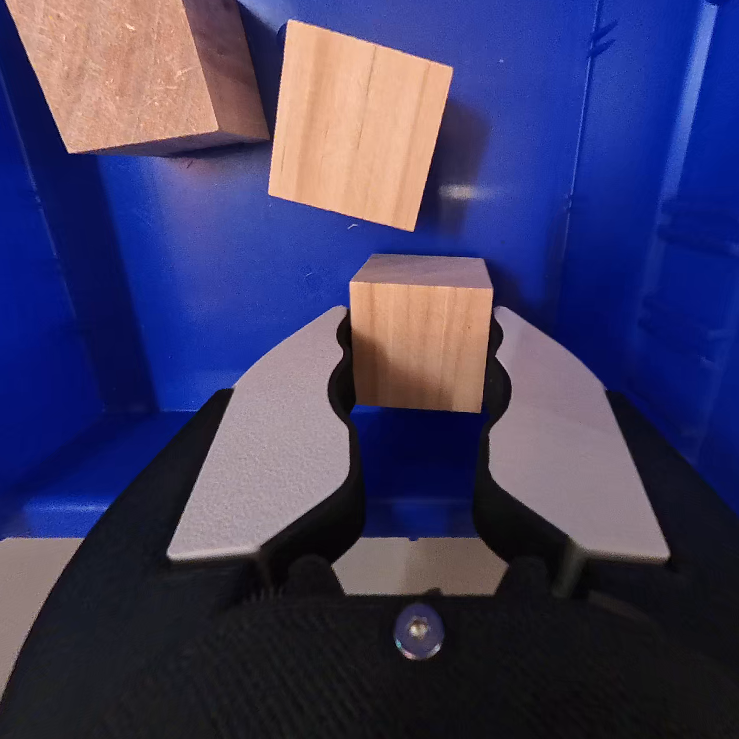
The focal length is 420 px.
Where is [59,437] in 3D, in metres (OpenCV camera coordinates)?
(-0.110, 0.023, 0.171)

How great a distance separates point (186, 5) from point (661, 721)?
14.6cm

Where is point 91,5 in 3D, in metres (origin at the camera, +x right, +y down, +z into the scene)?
(-0.060, -0.081, 0.095)

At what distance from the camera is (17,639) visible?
10.45 inches

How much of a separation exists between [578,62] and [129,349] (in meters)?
0.189

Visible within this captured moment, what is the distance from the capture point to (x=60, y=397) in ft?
0.558

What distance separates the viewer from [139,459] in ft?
0.541

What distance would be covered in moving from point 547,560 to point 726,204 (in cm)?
7.5

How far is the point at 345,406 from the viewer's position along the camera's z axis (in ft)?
0.358

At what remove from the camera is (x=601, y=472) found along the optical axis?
0.234 ft

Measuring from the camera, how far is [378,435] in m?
0.167

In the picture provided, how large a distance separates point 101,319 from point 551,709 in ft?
0.600

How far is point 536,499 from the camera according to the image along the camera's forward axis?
0.068m

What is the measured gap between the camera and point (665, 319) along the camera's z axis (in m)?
0.092

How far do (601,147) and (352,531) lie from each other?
0.123 metres

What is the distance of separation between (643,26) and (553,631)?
5.16 inches

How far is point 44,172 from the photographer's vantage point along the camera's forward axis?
150 mm

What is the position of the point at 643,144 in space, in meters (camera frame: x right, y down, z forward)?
(0.069, -0.057, 0.094)
